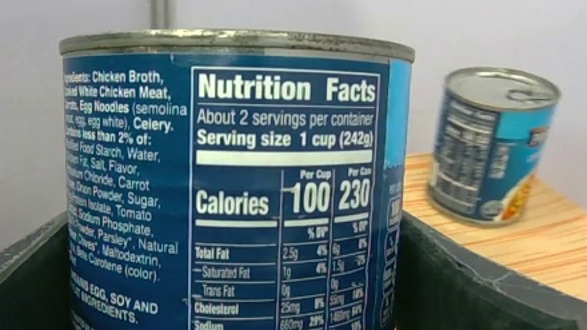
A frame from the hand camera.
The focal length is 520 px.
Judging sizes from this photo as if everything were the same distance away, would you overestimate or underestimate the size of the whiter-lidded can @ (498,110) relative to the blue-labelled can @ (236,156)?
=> underestimate
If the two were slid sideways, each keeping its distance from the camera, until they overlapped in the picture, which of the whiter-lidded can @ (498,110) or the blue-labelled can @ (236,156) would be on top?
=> the blue-labelled can
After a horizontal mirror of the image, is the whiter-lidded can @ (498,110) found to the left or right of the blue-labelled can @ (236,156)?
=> left
